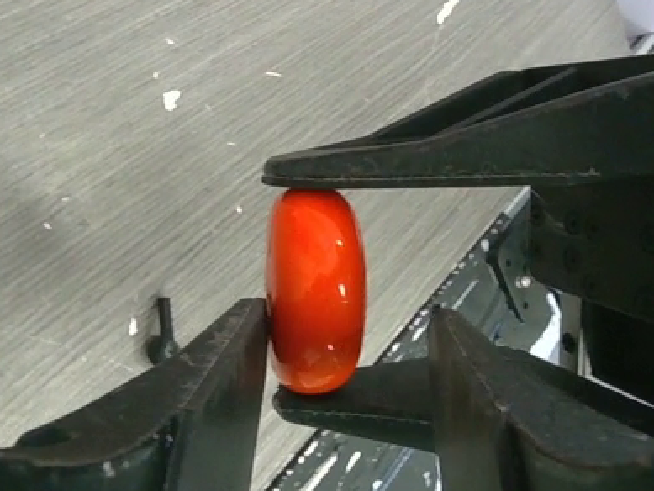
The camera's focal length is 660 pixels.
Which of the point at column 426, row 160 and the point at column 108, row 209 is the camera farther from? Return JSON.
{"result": "point at column 108, row 209"}
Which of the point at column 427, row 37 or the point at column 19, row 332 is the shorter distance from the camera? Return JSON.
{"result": "point at column 19, row 332"}
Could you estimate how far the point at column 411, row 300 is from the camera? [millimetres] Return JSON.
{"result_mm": 423}
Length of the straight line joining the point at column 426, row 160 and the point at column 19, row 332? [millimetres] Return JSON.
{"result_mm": 199}
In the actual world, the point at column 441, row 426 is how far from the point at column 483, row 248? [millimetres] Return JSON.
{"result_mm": 378}
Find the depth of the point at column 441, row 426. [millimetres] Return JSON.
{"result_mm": 111}
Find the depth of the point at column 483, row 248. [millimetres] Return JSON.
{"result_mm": 476}
